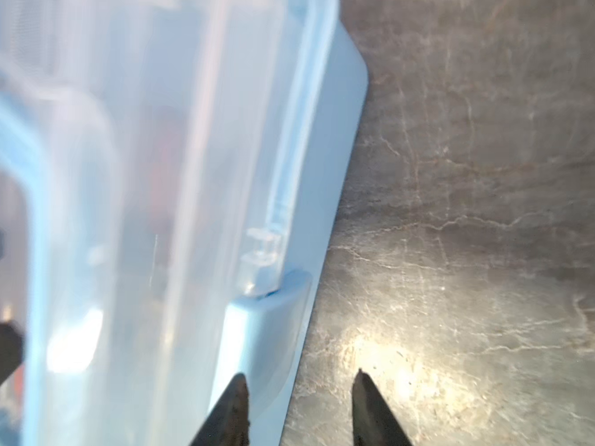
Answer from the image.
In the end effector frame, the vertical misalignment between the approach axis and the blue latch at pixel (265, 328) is 1.3cm up.
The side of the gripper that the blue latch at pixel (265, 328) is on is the left.
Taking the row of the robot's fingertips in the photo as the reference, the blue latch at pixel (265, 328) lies above it.
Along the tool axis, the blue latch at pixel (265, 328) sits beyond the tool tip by 1.4cm.
